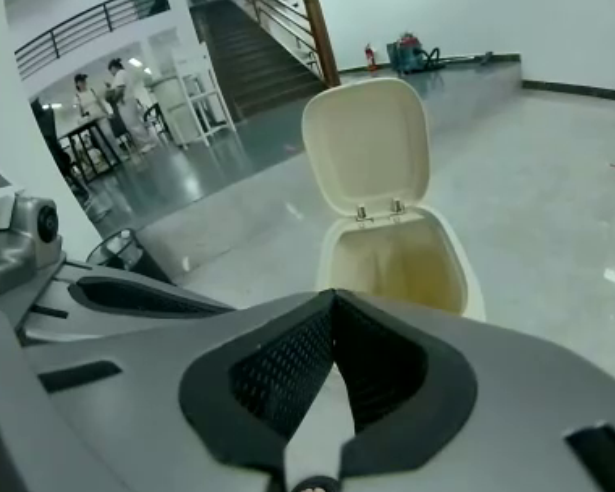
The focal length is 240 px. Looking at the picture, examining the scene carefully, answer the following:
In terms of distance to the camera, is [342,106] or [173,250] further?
[173,250]

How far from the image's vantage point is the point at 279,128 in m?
1.594

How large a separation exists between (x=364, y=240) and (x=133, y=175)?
91.33 inches

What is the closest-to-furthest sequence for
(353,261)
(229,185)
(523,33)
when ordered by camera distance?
(353,261), (229,185), (523,33)

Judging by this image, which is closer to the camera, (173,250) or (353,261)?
(353,261)

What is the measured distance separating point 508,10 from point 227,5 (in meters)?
5.320

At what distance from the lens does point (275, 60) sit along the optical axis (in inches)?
107.97

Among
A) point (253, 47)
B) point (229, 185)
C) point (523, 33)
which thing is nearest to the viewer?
point (229, 185)

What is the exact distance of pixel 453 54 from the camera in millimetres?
1944

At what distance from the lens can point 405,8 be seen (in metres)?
2.004

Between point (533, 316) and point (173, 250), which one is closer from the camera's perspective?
point (533, 316)

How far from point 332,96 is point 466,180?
990 millimetres

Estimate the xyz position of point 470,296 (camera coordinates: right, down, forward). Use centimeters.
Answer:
(18.2, 6.8, 25.3)

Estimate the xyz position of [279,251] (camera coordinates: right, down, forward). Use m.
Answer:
(-0.120, 0.025, 1.062)

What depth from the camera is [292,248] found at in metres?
1.053

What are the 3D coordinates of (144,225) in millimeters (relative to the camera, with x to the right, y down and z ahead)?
(-689, -53, 966)

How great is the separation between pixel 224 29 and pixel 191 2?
8.316ft

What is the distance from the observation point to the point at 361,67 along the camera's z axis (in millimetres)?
3412

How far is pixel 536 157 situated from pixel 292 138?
136.0 cm

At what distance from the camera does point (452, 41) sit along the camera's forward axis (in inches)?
72.53

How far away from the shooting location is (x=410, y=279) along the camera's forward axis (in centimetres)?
52.9

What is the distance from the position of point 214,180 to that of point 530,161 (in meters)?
1.595

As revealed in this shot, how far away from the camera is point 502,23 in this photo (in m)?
1.260
